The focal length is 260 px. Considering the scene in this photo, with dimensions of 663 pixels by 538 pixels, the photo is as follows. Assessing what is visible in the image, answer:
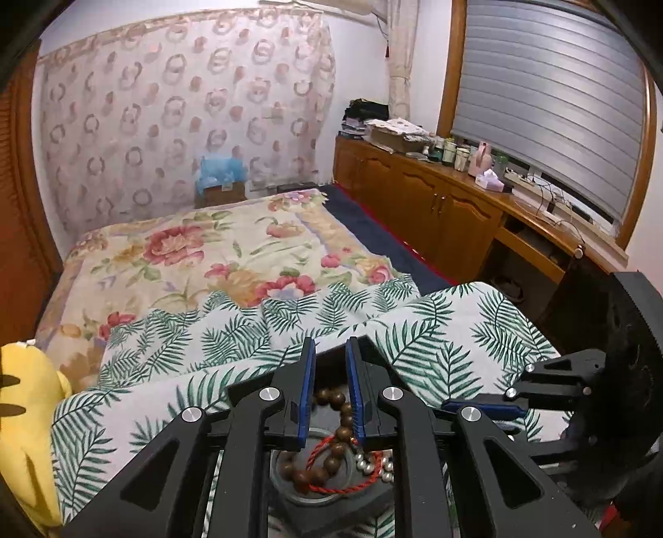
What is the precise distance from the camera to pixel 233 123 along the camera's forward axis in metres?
1.492

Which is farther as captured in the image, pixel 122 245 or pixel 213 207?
pixel 213 207

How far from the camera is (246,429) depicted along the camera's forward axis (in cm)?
6.3

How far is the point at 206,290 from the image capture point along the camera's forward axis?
686 millimetres

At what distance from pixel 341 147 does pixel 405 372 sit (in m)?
2.106

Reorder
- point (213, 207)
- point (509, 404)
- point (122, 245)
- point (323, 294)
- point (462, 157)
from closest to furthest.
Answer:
point (509, 404), point (323, 294), point (122, 245), point (213, 207), point (462, 157)

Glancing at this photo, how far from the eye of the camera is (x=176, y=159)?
1.416 metres

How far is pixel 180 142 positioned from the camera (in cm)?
135.6

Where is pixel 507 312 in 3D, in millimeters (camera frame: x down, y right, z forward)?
(50, 285, 341)

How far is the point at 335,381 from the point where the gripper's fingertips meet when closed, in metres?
0.111

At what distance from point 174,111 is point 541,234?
7.392 feet

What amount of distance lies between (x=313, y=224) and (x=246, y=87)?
1278 millimetres

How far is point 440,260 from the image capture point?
4.667ft

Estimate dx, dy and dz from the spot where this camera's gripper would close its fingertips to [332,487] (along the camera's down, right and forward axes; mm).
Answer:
(125, 1, 20)

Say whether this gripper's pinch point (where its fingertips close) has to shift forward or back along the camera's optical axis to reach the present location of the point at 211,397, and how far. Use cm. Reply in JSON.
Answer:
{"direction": "forward", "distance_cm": 7.5}

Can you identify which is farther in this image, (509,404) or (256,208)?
(256,208)

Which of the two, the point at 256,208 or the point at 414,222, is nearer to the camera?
the point at 256,208

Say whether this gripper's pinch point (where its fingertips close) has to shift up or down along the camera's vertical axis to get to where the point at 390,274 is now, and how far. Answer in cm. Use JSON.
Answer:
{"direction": "up", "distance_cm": 6.1}

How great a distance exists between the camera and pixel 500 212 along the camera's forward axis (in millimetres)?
1019

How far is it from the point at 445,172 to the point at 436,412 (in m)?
1.531

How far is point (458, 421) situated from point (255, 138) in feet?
6.646

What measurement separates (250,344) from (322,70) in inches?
80.05

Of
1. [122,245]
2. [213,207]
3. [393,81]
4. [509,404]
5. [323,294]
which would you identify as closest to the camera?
[509,404]

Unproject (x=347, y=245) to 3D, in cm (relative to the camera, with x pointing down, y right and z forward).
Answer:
(-14.0, 6.3, 97.4)

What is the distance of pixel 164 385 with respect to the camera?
0.663ft

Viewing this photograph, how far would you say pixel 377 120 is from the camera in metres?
1.536

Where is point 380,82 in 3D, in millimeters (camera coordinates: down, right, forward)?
(-1769, 433, 1728)
